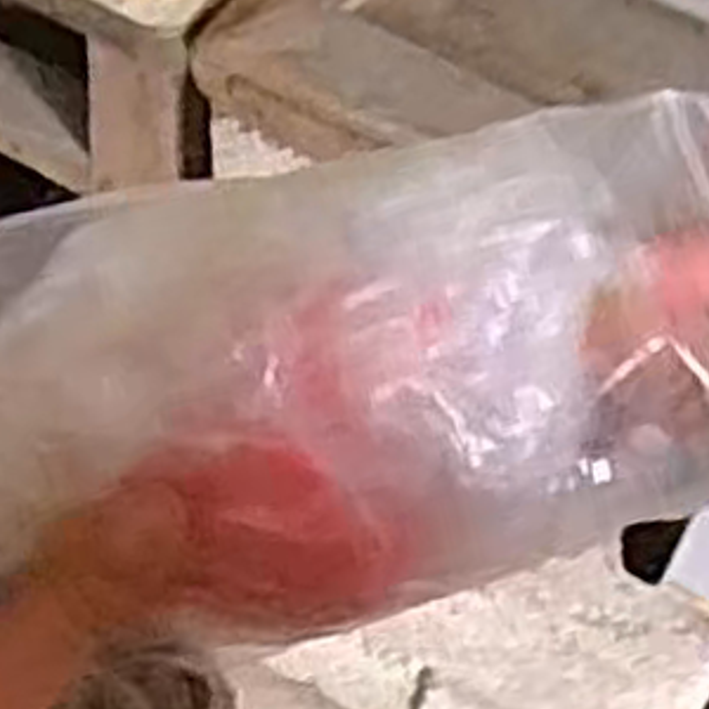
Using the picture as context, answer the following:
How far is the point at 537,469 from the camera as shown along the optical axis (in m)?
0.303

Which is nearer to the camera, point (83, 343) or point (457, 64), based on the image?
point (83, 343)

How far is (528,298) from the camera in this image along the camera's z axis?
0.298 meters

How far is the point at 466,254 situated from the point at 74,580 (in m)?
0.090

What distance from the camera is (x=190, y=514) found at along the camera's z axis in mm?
299

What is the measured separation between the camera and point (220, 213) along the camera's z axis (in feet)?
0.979

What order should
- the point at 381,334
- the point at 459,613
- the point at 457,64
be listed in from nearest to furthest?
1. the point at 381,334
2. the point at 457,64
3. the point at 459,613

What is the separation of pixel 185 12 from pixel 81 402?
1.505 ft

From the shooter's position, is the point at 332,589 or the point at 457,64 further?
the point at 457,64

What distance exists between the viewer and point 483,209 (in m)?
0.304

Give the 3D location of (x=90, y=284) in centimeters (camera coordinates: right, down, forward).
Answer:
(-4.7, -1.2, 29.6)

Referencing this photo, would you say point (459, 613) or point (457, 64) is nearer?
point (457, 64)

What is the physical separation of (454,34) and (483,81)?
53mm

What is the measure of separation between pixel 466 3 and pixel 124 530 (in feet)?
1.643

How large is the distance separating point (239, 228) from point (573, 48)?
46.7 cm

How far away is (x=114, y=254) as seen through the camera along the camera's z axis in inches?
11.71

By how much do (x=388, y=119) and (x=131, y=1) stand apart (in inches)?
4.95

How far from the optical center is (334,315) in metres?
0.293

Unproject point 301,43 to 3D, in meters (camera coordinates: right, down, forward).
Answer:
(-0.023, -0.131, 0.711)

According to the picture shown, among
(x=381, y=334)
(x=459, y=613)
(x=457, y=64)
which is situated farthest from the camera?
(x=459, y=613)

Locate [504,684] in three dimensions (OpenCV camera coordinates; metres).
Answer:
(0.095, 0.210, 1.070)

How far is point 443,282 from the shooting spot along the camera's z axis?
0.963ft

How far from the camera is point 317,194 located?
29.9 cm
